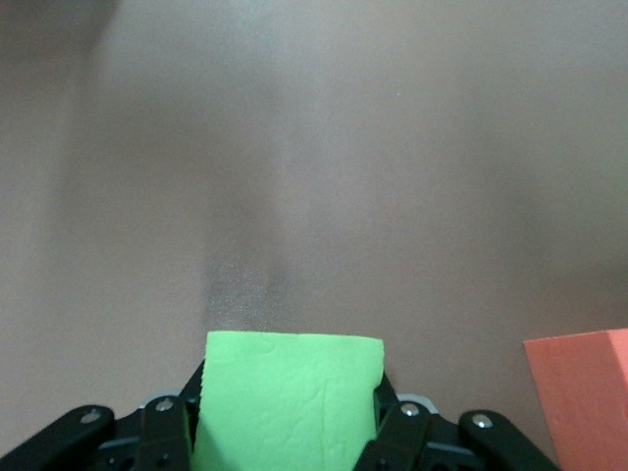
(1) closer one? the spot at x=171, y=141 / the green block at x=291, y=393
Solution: The green block at x=291, y=393
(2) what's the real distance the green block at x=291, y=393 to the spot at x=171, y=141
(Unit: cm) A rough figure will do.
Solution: Roughly 17 cm
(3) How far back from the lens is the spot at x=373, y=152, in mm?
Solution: Roughly 224 mm
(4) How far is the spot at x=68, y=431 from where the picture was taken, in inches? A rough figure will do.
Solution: Roughly 4 in
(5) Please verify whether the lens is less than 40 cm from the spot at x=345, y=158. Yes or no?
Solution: Yes
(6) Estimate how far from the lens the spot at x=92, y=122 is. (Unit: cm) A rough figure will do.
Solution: Roughly 23 cm
